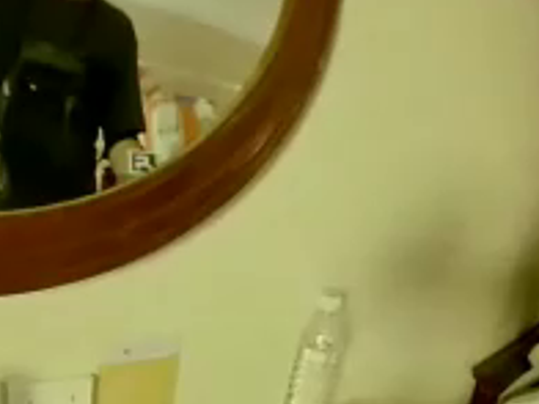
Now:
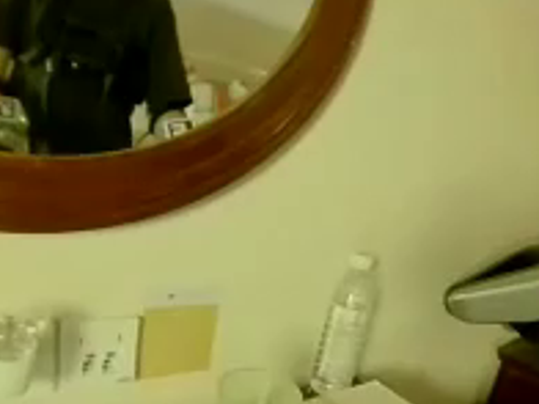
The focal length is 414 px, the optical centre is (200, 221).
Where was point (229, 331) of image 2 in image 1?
[192, 381]
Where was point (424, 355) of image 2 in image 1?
[397, 387]
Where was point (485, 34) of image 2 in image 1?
[455, 54]
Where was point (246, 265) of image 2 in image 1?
[207, 312]
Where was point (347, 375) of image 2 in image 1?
out of view
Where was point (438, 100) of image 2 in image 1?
[408, 125]
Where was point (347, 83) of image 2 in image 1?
[313, 115]
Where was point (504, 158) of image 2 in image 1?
[475, 178]
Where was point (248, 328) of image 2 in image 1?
[213, 376]
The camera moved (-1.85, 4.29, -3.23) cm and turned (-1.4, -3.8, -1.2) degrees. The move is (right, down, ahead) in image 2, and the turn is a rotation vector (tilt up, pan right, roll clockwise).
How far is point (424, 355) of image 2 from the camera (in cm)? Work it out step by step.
Match in image 1: (397, 387)
Lens distortion: too large to triangulate
Depth ≈ 80.8 cm
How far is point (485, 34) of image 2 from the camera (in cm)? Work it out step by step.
Match in image 1: (455, 54)
Lens distortion: too large to triangulate
Depth ≈ 69.4 cm
